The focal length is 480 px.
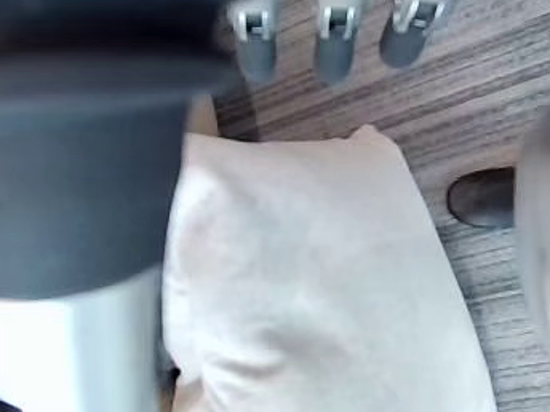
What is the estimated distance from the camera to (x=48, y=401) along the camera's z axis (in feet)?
0.217

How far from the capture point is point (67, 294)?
0.059m

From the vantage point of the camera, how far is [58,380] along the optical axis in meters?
0.065

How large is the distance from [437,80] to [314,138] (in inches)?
6.13

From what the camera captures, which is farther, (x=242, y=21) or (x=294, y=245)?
(x=294, y=245)

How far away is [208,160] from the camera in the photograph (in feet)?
0.979

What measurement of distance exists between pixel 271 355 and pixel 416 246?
222 millimetres

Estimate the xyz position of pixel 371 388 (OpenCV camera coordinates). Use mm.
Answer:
(65, 124, 334)

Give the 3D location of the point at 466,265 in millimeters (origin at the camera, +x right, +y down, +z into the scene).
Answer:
(208, 65, 538)

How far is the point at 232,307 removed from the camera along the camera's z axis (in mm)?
289

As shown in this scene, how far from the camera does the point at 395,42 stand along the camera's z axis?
0.528 ft

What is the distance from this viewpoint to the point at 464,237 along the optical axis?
53.8 centimetres

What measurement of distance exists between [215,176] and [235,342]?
0.101 metres

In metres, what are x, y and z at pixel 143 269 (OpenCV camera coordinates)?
(-0.019, 0.009, 0.068)

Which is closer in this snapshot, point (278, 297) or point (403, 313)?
point (278, 297)

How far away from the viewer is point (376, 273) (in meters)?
0.376

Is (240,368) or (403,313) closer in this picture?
(240,368)

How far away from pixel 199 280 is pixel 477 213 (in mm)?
340

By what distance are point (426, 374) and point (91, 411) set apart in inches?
14.67

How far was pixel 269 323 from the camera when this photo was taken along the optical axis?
0.962 ft

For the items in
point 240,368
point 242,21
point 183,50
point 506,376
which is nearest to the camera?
point 183,50

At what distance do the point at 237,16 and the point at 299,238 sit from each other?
0.648 ft

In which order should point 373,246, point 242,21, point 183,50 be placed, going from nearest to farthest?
point 183,50, point 242,21, point 373,246
